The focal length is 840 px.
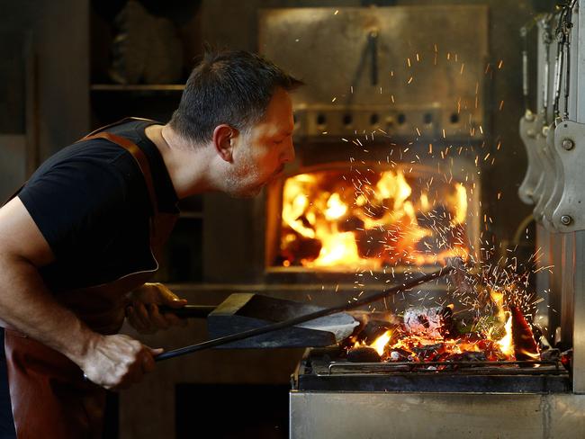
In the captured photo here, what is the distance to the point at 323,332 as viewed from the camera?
245 cm

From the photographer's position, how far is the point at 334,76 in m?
4.72

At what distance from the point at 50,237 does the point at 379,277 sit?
109 inches

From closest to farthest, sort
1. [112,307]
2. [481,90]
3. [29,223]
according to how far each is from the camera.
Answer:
[29,223] < [112,307] < [481,90]

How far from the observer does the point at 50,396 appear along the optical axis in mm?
2418

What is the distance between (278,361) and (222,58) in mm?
2561

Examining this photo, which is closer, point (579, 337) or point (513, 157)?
point (579, 337)

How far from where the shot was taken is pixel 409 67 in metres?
4.69

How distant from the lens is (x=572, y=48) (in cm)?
278

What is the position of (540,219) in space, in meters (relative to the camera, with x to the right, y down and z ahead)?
(0.94, 0.00, 3.17)

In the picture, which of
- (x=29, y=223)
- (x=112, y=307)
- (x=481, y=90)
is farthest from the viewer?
(x=481, y=90)

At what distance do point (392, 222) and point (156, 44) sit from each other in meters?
1.72

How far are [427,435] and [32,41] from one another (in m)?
3.45

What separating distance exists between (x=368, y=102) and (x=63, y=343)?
286 centimetres

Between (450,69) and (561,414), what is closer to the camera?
(561,414)

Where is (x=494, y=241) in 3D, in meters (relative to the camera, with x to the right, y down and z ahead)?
(1.14, 0.12, 4.74)

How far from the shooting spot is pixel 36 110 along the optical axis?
484 cm

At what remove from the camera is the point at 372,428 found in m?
2.47

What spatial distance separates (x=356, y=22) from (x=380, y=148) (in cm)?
72

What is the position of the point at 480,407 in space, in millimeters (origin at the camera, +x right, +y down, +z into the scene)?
(547, 549, 2443)

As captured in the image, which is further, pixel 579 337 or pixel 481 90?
pixel 481 90

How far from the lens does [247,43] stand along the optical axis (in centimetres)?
475

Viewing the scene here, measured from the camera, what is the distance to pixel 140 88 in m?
4.83
